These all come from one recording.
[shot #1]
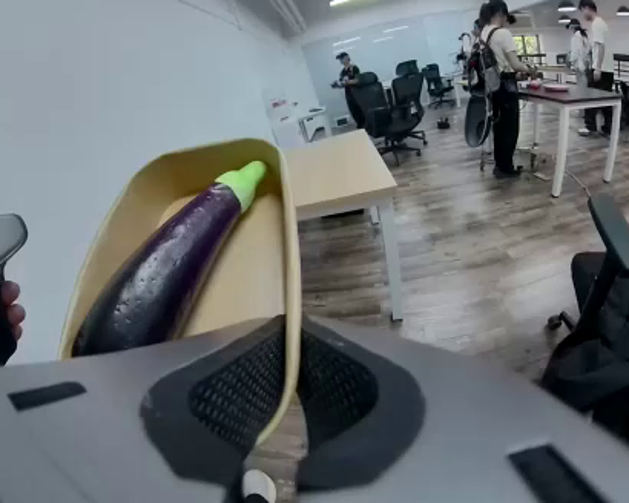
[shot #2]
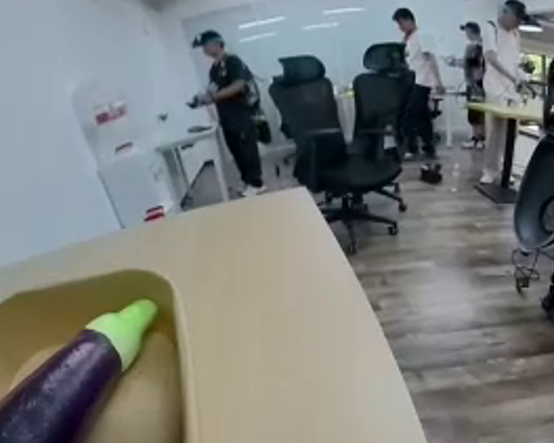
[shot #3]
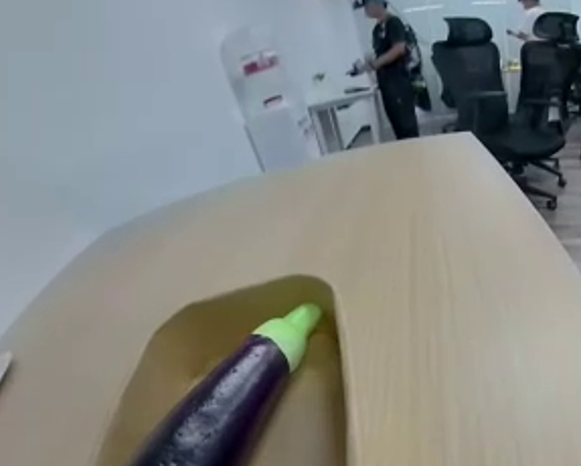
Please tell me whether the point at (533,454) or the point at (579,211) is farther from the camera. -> The point at (579,211).
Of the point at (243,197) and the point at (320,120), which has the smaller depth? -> The point at (243,197).
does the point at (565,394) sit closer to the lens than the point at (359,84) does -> Yep.
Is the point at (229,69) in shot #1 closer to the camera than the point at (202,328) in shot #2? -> Nope.
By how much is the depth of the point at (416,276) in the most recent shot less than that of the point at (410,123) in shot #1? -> 2.11 metres.
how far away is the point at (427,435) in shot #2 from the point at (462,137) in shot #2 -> Approx. 4.42 metres.
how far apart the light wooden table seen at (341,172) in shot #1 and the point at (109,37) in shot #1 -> Approx. 1.24 metres.
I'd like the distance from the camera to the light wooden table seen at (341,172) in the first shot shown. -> Approx. 0.86 metres.
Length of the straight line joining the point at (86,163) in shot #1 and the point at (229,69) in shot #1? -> Approx. 1.60 metres.
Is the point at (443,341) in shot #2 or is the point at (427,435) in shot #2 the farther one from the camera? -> The point at (443,341) in shot #2.
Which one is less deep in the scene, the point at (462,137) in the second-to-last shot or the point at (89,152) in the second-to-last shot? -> The point at (89,152) in the second-to-last shot.
